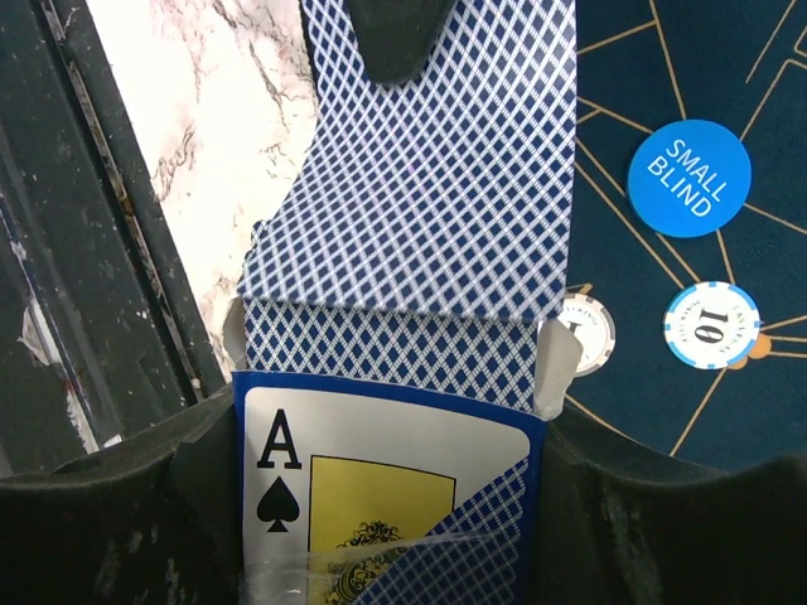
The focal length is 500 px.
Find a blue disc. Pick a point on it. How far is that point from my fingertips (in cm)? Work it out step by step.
Where the fingertips would meet: pixel (388, 370), depth ≈ 14.9 cm
Blue disc: pixel (690, 169), depth ≈ 21.2 cm
Ahead = object depth - fingertip depth = 21.2 - 14.9 = 6.3 cm
Right of the fingertips ≈ 12.8 cm
Down from the fingertips ≈ -7.9 cm
Distance = sqrt(ahead^2 + right^2 + down^2) = sqrt(6.3^2 + 12.8^2 + (-7.9)^2) = 16.3 cm
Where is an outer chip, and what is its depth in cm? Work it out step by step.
Location: (713, 315)
Opposite edges: (663, 325), (759, 325)
Apparent span = 759 - 663 = 96 px
Physical span ≈ 4.0 cm
Depth = focal length * physical span / apparent span = 500 * 4.0 / 96 = 20.8 cm
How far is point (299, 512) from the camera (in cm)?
10.4
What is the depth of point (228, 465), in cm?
10.2
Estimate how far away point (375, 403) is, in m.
0.098
